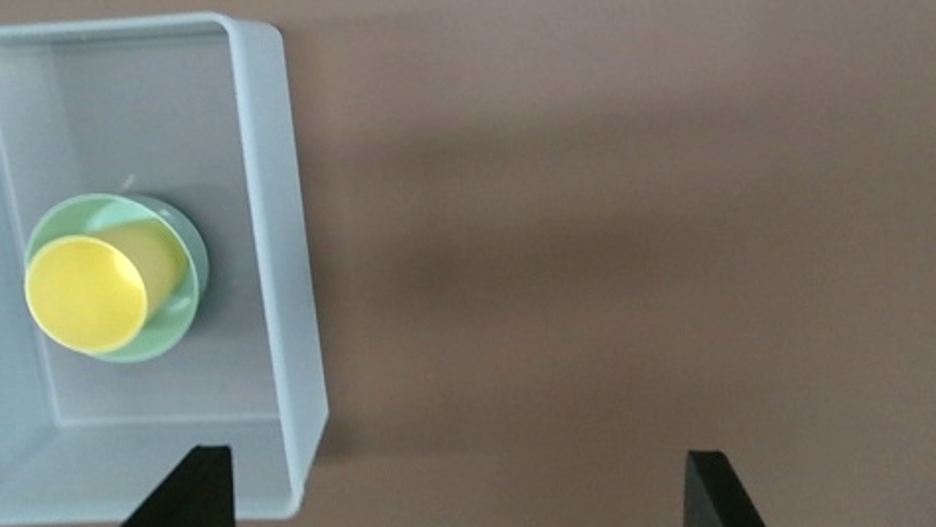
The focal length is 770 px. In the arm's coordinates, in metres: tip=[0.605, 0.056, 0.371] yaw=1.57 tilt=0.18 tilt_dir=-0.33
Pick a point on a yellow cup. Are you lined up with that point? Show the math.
Yellow cup: at (95, 287)
Where the gripper would land: (526, 124)
Gap right in the picture ≈ -0.268 m
Gap up in the picture ≈ -0.082 m
Picture right, in the arm's axes = (cos(yaw), sin(yaw)) = (cos(1.57), sin(1.57)) = (0.001, 1.000)
Picture up, in the arm's axes = (-sin(yaw), cos(yaw)) = (-1.000, 0.001)
Move = gap right × picture right + gap up × picture up = -0.268 × (0.001, 1.000) + (-0.082) × (-1.000, 0.001) = (0.082, -0.268) m
New position = tip + move = (0.605, 0.056) + (0.082, -0.268) = (0.687, -0.212) m
Length of the move = √(0.082² + (-0.268)²) = 0.280 m
Lined up (within 0.02 m)? 0.280 ≥ 0.02, so no
